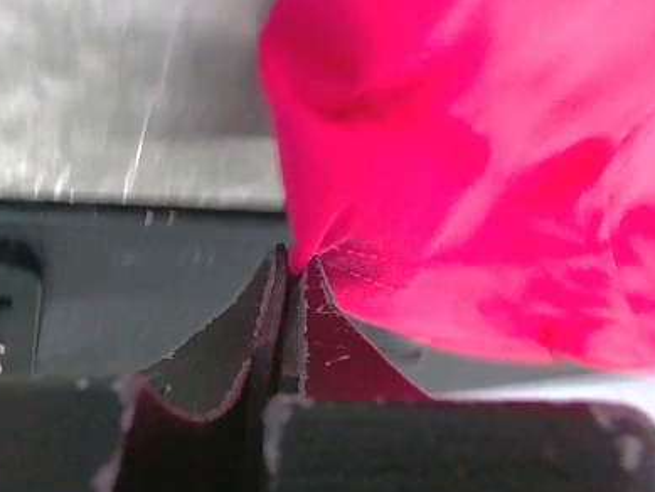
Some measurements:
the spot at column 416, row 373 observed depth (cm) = 28.9
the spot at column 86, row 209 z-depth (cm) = 17.8
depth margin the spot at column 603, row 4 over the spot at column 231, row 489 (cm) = 11.5
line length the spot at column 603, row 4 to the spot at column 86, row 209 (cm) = 14.9
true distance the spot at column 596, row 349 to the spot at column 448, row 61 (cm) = 12.0
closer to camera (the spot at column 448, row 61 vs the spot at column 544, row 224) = spot at column 448, row 61
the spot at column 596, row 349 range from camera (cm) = 22.8
